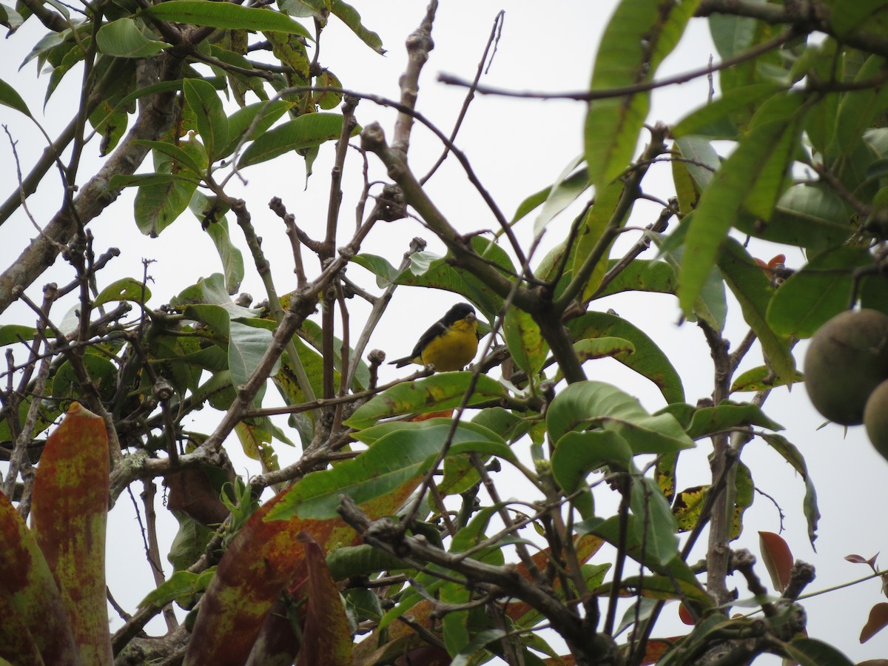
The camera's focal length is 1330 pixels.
[request] How far from the camera would you say the green leaf seen at 372,472 is?
A: 213.3 centimeters
B: 461.9 centimeters
C: 98.5 centimeters
[reply] C
[request] Could you tell me how far apart the spot at 638,105 and the green leaf seen at 372,472 really are?
A: 35.4 centimeters
B: 82.4 centimeters
C: 54.0 centimeters
[reply] A
[request] Distance of the spot at 431,391 from the lens?
A: 300.5 centimeters
B: 107.9 centimeters
C: 180.0 centimeters
D: 64.6 centimeters
[reply] B
[request] Estimate, in the real 3D scene, the distance from the spot at 431,391 to the spot at 590,406.
A: 32.3 centimeters
B: 16.5 centimeters
[reply] B
[request] Which is farther out, the spot at 249,567 or the spot at 638,105?
A: the spot at 638,105
B: the spot at 249,567
[reply] B
[request] Work out how far the spot at 590,406 is from the camera's viewpoint.
A: 96.2 centimeters
B: 46.0 centimeters
C: 201.0 centimeters
[reply] A
